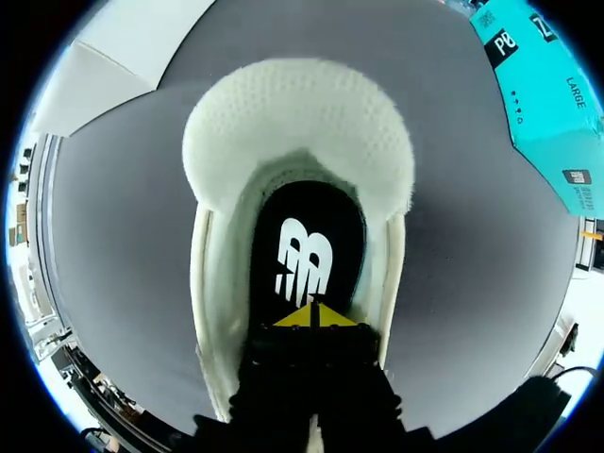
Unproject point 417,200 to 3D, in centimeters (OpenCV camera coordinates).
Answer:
(7.9, -2.5, 13.8)

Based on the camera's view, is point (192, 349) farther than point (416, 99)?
Yes

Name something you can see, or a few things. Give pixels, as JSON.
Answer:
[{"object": "insole", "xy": [304, 245]}]

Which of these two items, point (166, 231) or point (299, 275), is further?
point (166, 231)

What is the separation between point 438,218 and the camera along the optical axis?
0.462 ft

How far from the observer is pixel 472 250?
146mm

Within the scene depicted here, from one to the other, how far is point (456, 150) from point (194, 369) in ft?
1.17

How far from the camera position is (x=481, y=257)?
0.15m

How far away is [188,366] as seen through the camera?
159mm

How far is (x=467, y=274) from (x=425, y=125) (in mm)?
143

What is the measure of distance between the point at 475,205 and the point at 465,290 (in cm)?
8.4

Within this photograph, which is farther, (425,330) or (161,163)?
(425,330)

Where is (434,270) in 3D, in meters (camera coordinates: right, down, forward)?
(0.102, 0.033, 0.147)

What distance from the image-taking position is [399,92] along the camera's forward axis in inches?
4.94

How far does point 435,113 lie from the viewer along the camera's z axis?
0.13m

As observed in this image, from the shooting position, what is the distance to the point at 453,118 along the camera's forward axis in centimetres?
12.8

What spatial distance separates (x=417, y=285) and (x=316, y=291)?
0.10m

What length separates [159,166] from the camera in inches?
5.10
